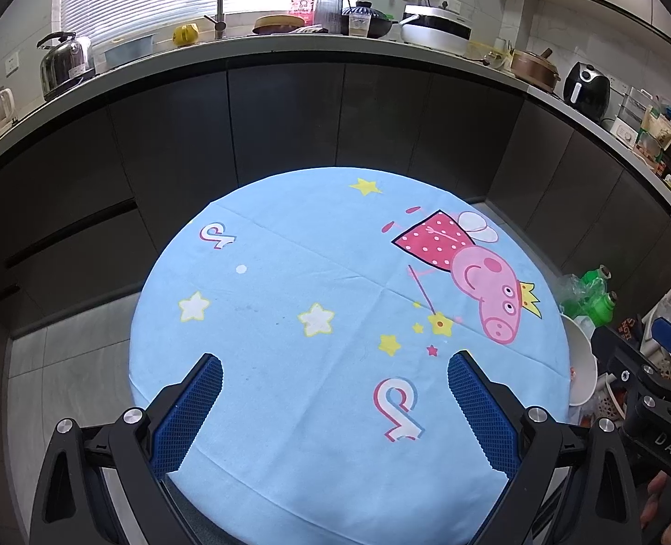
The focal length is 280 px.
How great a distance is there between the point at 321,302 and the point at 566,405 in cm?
32.6

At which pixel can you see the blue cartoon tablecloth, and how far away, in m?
[299,293], 0.311 m

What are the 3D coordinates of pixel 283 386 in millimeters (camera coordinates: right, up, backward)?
(-47, -103, -239)

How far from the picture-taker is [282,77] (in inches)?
25.02

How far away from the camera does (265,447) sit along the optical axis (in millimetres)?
200

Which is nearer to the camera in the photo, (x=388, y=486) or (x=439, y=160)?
(x=388, y=486)

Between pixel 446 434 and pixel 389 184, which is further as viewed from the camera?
pixel 389 184

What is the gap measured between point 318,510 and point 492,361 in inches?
9.07

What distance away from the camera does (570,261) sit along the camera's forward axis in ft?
3.53

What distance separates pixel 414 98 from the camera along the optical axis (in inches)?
33.17

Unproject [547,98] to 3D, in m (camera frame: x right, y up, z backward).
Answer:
(1.012, 0.845, -0.879)

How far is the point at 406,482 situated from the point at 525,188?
5.061ft

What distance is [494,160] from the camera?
1.28 m

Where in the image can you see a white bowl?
(583, 367)

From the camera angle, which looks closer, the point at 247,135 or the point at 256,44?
the point at 256,44

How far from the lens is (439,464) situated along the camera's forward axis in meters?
0.20

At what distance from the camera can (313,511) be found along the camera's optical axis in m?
0.17

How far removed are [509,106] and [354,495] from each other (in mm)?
1547

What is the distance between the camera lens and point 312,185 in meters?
0.45
